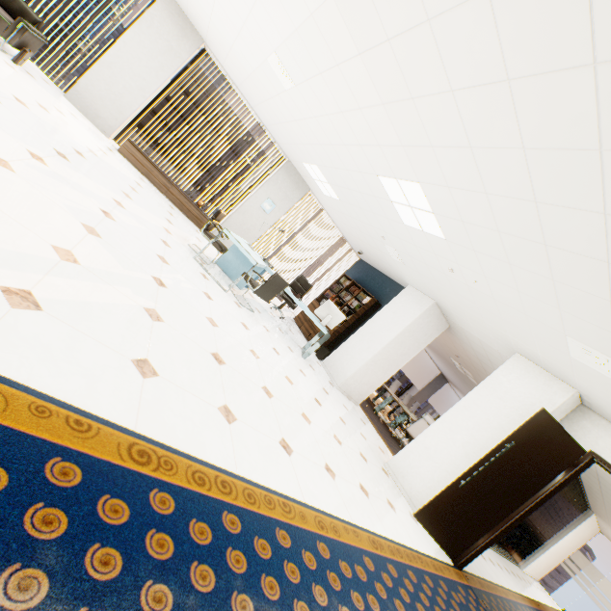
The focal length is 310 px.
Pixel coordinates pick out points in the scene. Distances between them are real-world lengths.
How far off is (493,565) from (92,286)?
31.1ft

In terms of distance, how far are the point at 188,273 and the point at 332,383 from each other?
14.3 feet

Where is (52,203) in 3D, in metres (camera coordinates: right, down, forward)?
(-2.17, -0.87, 2.65)

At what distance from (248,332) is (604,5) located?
4294 mm

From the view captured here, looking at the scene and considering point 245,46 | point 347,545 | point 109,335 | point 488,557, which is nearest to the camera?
point 109,335

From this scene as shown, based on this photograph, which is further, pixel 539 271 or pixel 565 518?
pixel 565 518

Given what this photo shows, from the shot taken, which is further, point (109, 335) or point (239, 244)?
point (239, 244)

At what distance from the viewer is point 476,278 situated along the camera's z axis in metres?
4.44

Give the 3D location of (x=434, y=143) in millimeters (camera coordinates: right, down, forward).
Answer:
(1265, -1595, 3032)

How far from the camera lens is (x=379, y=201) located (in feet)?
17.5

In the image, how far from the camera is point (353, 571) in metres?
2.24

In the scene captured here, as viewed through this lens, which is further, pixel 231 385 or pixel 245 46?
pixel 245 46

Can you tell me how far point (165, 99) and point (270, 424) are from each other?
64.3 m

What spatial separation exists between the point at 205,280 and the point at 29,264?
2943mm

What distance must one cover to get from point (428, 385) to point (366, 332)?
9.31 metres

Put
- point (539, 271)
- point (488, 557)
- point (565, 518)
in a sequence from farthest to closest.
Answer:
1. point (565, 518)
2. point (488, 557)
3. point (539, 271)

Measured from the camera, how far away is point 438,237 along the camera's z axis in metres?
4.47

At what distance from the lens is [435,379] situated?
15052mm

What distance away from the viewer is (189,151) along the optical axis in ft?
183

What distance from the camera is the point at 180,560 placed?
1282 mm

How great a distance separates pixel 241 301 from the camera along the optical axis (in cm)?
578

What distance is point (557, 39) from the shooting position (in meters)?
1.63

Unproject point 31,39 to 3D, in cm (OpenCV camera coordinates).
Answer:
(-461, -446, 519)
